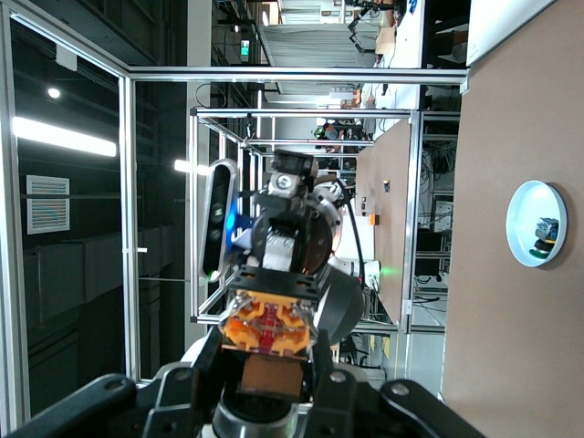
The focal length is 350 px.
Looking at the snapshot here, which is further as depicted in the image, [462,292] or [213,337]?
[462,292]

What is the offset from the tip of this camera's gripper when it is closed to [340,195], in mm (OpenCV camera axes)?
(65, -89, 247)

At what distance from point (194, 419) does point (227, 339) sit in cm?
4.5

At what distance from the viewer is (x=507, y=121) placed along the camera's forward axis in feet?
2.91

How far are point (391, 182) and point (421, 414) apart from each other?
7.263 ft

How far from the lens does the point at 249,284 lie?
0.14 m

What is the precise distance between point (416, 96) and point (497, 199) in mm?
1048

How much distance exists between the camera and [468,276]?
1.08 metres

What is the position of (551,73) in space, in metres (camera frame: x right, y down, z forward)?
(0.534, -0.305, 0.725)

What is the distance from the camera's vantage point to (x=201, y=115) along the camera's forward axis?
80.94 inches

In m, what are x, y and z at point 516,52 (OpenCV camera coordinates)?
(0.546, -0.412, 0.857)

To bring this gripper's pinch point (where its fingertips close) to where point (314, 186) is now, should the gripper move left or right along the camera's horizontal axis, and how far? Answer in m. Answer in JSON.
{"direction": "right", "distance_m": 0.032}

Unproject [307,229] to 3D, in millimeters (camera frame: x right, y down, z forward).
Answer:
(12, 9, 340)

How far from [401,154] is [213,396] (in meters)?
2.04

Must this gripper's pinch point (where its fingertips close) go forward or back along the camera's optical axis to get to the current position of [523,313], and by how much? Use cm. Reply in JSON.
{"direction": "forward", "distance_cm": 62.4}

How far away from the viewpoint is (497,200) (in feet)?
3.02

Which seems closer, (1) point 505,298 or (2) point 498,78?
(1) point 505,298

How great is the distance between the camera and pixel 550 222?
682 mm

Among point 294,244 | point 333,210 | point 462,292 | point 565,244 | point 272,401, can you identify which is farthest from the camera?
point 462,292

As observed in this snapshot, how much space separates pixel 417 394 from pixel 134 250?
4.669ft

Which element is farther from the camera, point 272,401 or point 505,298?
point 505,298

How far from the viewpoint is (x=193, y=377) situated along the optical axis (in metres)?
0.12

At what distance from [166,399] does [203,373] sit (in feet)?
0.06

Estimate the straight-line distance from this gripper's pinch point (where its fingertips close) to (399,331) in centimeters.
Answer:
193.0

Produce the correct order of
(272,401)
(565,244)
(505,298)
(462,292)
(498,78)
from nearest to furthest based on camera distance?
(272,401) < (565,244) < (505,298) < (498,78) < (462,292)

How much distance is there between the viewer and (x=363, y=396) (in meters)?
0.11

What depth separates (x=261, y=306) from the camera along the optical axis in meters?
0.14
